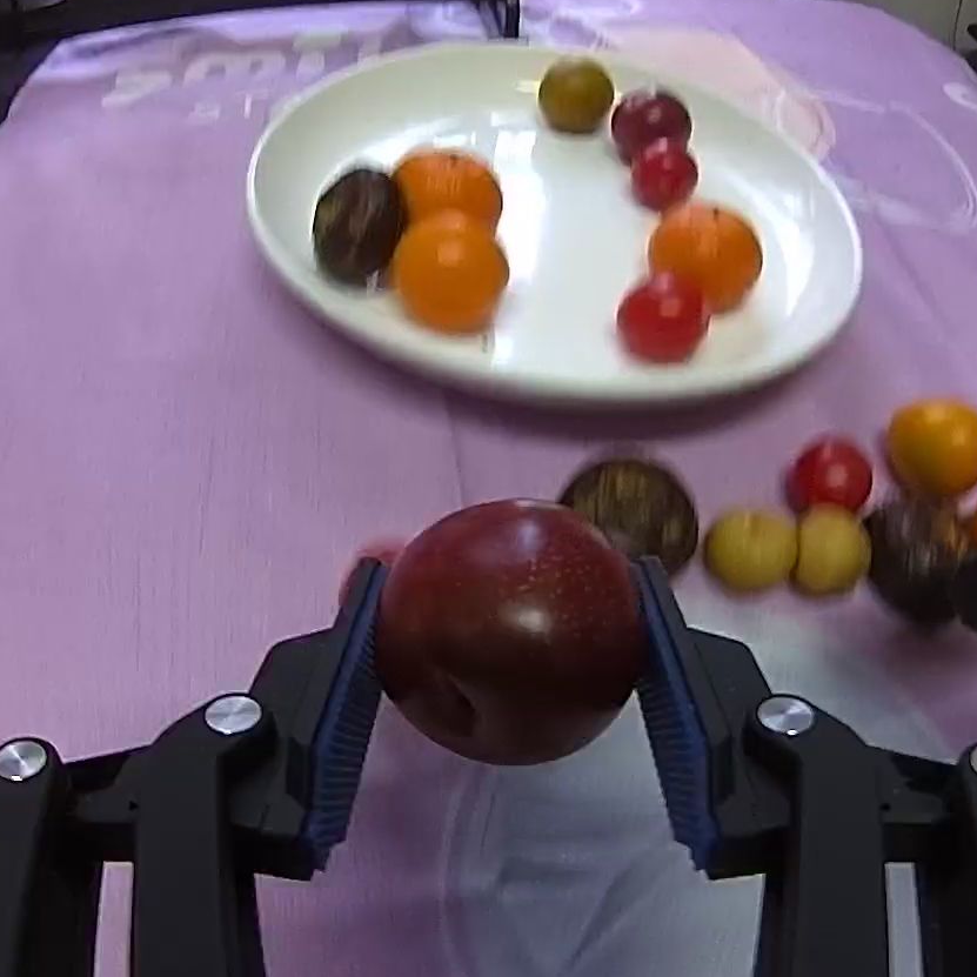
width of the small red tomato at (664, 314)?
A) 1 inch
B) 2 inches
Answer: A
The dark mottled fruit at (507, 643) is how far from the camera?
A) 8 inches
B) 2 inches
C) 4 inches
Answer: C
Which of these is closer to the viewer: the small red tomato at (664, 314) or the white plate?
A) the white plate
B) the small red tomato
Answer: B
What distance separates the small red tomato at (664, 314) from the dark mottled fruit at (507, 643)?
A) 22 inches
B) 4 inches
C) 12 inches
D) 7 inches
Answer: D
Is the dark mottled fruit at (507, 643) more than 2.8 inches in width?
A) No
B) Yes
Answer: A
